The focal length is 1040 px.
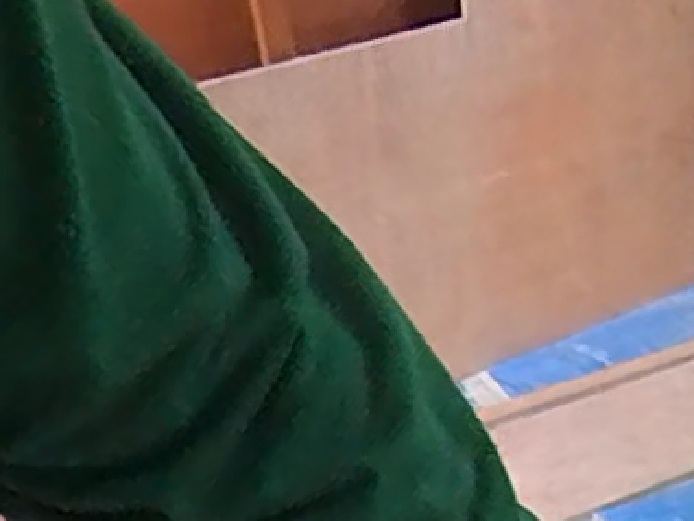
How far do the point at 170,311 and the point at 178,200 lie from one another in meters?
0.029

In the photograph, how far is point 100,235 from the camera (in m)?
0.258

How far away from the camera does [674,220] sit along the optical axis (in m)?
1.592

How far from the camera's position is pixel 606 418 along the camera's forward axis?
143.5 centimetres

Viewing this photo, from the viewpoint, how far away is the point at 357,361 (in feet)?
1.038

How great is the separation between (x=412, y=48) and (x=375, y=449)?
3.644 ft

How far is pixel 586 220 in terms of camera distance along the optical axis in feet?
5.057

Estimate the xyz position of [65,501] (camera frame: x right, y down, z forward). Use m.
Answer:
(-0.075, 0.066, 0.296)

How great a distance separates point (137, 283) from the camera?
27.1cm

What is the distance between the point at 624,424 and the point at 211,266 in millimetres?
1242

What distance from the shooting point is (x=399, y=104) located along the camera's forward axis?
141.3cm

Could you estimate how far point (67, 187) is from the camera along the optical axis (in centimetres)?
24.7

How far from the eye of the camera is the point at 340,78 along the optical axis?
139.6 centimetres

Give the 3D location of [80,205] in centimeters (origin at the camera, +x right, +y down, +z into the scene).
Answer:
(-5.9, -1.2, 25.0)

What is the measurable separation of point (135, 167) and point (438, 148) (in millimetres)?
1214

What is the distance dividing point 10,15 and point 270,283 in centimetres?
10.3

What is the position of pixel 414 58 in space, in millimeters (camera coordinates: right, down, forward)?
(92, -259, 1367)
